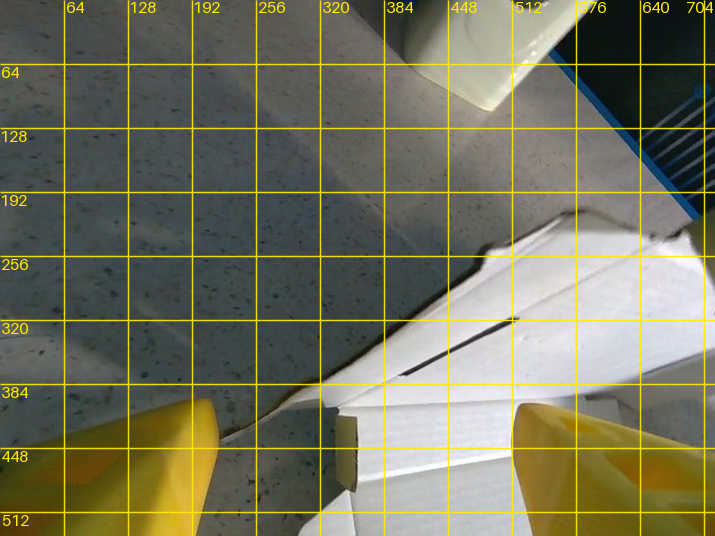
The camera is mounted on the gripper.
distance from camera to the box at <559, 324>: 136 mm
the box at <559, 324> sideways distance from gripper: 61 mm right
